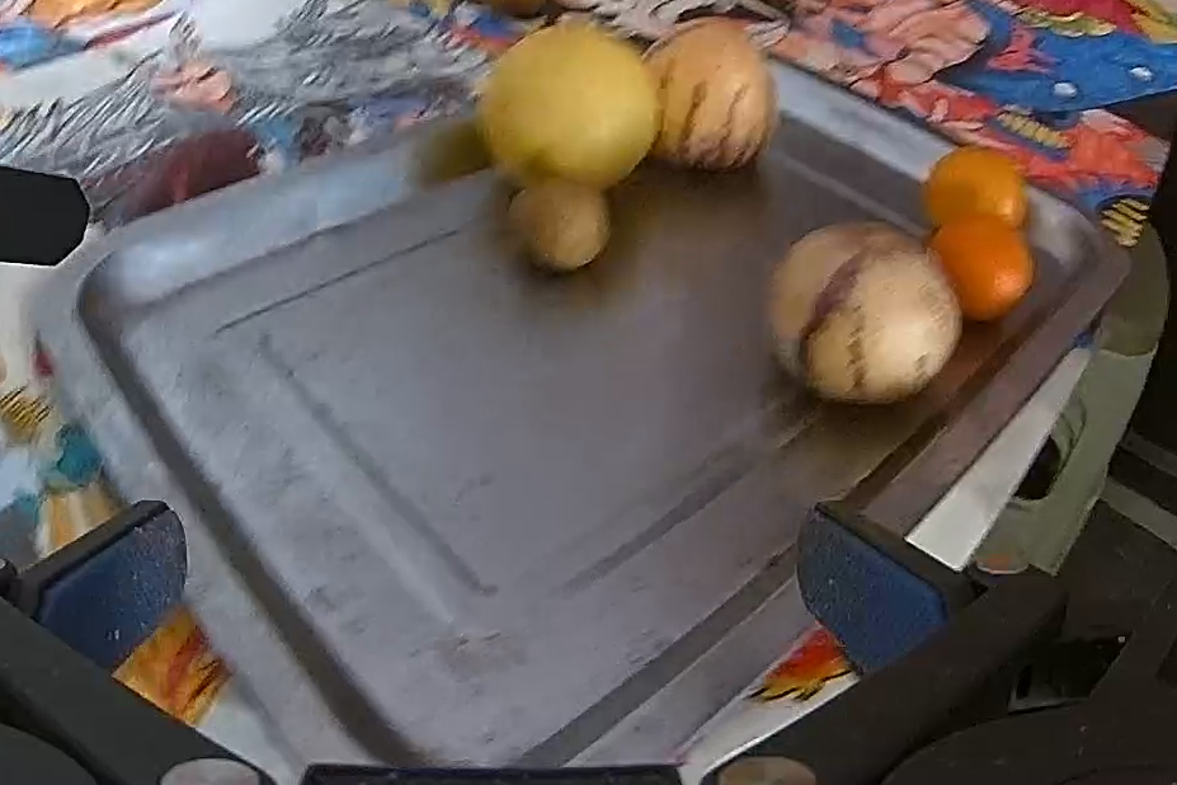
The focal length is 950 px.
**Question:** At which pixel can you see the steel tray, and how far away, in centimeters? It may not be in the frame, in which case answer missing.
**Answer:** (x=480, y=449), 22.4 centimetres

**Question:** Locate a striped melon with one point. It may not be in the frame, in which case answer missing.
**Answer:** (x=714, y=99)

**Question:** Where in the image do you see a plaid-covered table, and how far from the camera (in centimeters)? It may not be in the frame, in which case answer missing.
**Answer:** missing

